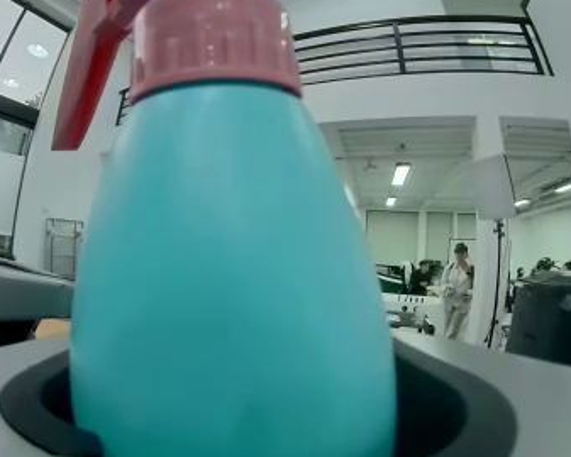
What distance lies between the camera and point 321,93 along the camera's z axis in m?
2.282

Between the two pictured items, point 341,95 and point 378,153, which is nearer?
point 341,95

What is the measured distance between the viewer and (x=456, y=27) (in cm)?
204.3

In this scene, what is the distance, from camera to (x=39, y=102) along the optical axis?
98.57 inches

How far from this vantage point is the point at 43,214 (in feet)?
9.110

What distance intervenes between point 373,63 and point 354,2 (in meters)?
1.062

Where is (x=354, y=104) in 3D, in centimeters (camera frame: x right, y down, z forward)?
(66.5, -112.5, 217.4)

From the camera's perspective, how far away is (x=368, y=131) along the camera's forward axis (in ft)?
9.386

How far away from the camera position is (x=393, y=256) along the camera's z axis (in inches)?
262.78

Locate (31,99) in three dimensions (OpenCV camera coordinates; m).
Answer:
(-3.737, -1.869, 2.367)

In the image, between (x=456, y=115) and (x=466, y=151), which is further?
(x=466, y=151)

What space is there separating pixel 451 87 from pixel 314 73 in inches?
55.26

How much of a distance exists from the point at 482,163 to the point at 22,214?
16.678 feet

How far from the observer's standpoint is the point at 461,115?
6.134ft

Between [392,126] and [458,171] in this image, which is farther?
[458,171]

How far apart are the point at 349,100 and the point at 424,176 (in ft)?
8.935

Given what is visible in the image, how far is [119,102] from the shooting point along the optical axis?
3611mm

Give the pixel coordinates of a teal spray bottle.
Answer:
(229, 329)
